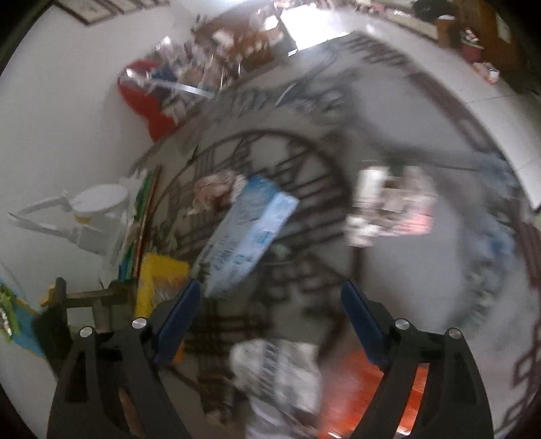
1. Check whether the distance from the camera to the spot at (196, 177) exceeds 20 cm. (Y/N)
Y
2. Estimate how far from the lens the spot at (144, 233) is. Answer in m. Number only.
0.411
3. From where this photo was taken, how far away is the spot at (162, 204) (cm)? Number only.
40.5
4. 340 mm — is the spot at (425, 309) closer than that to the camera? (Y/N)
Y
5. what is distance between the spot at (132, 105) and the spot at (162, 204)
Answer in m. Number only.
0.733
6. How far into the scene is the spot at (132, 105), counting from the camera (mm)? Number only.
695
